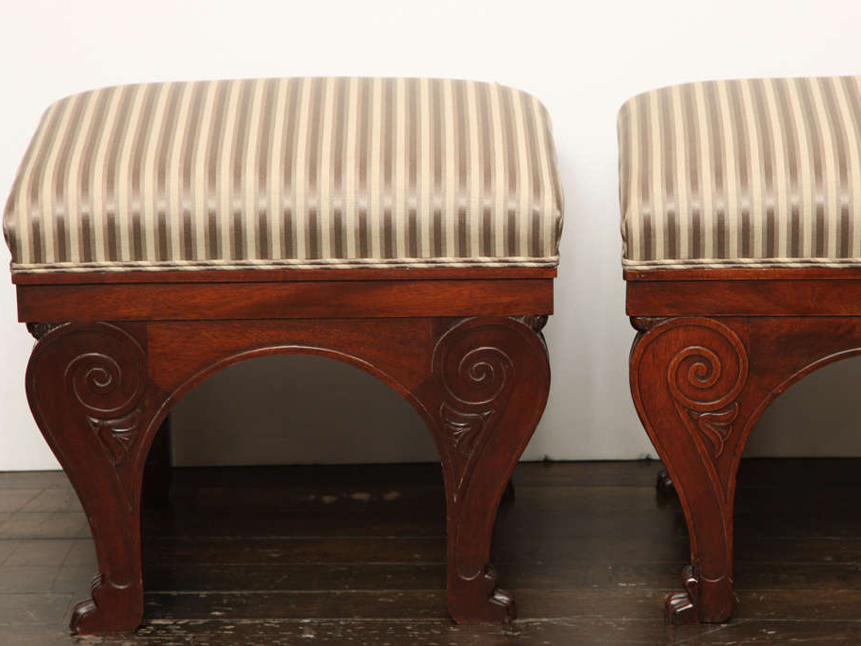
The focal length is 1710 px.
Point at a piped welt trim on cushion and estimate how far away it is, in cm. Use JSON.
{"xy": [282, 266], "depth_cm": 154.6}
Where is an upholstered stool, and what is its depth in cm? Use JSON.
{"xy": [285, 272], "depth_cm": 154.6}
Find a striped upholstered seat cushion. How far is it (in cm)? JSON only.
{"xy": [289, 175], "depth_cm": 154.7}
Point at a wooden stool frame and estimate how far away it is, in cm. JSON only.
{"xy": [259, 315], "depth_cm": 156.0}
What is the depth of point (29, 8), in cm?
200.5
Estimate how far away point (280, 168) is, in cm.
155.2
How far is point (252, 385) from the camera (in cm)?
210.4
